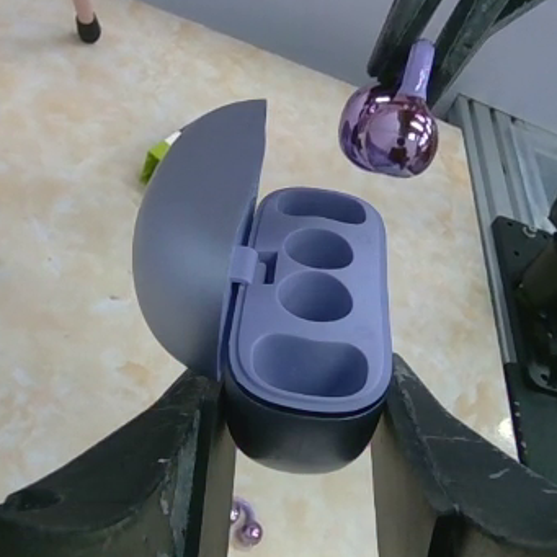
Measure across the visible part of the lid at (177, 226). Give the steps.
Actual size ≈ 1.8 cm
Opposite edges: (138, 218), (243, 240)
Size in pixels = sqrt((243 - 138)^2 + (240 - 218)^2) = 107 px
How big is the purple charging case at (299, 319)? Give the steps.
Actual size ≈ 6.0 cm
Opposite edges: (171, 148), (376, 421)
Size in pixels = sqrt((376 - 171)^2 + (421 - 148)^2) = 341 px
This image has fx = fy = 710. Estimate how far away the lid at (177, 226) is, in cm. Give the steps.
Distance = focal length * actual size / size in pixels = 710 * 1.8 / 107 = 11.9 cm
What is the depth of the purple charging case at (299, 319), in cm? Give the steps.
Distance = focal length * actual size / size in pixels = 710 * 6.0 / 341 = 12.5 cm
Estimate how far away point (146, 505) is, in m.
0.07
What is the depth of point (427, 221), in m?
0.65
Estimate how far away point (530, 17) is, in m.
0.76
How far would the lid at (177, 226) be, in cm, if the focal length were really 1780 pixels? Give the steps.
Distance = focal length * actual size / size in pixels = 1780 * 1.8 / 107 = 29.9 cm
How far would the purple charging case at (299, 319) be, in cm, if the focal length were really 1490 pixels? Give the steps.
Distance = focal length * actual size / size in pixels = 1490 * 6.0 / 341 = 26.2 cm
